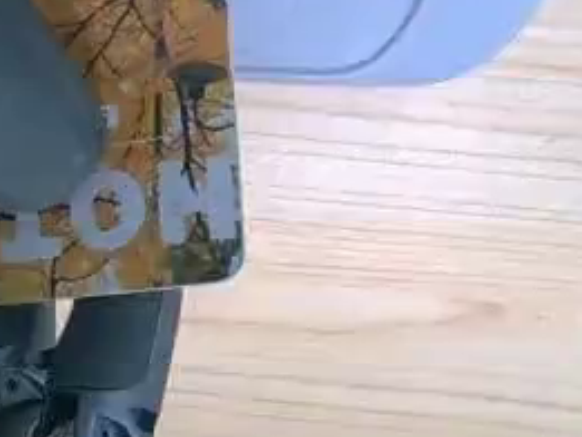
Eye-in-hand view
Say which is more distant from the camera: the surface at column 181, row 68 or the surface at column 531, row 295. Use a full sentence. Comparing the surface at column 181, row 68 with the surface at column 531, row 295, the object at greater depth is the surface at column 531, row 295.
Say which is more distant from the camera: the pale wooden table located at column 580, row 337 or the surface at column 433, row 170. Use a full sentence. Comparing the pale wooden table located at column 580, row 337 with the surface at column 433, row 170, the object at greater depth is the pale wooden table located at column 580, row 337.
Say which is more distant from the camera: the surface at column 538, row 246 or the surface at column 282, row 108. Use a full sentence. Comparing the surface at column 538, row 246 with the surface at column 282, row 108, the object at greater depth is the surface at column 538, row 246.
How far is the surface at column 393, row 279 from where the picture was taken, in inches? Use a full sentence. Along the camera's viewing axis, the surface at column 393, row 279 is 10 inches out.
